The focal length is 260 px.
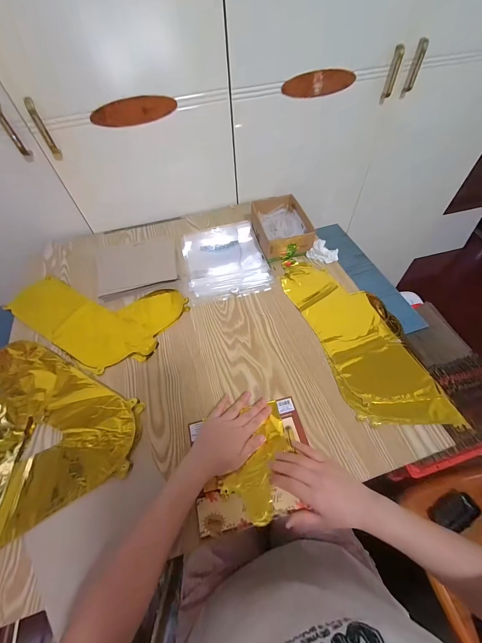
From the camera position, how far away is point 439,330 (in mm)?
801

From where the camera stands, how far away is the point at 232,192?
2.745 ft

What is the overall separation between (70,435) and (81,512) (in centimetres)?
12.6

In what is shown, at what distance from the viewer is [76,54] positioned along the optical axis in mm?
532

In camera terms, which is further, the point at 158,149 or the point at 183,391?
the point at 158,149

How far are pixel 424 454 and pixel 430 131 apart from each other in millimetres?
1263

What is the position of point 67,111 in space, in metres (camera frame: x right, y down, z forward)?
(-0.389, -0.470, 0.582)

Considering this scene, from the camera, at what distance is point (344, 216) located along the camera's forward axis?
1.08 m

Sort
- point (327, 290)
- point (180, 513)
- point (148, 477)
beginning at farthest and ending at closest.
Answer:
point (327, 290), point (148, 477), point (180, 513)

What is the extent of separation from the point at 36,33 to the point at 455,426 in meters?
1.04

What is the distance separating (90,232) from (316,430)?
2.685 feet

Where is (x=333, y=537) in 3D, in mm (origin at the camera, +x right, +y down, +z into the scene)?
(169, 395, 475)

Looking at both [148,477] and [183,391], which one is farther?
[183,391]

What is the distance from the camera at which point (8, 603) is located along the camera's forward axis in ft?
1.13

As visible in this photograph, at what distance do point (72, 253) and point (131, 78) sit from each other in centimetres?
45.2

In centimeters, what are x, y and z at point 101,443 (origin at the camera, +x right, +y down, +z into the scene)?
(-23.8, 20.7, 44.0)

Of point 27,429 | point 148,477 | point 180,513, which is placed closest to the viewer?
point 180,513

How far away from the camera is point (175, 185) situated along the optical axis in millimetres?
784

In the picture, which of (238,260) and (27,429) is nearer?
(27,429)

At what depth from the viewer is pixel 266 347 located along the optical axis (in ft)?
1.78

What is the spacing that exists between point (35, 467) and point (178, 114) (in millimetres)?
815

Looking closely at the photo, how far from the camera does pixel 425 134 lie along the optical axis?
3.522 feet

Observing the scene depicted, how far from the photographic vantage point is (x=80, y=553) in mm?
368
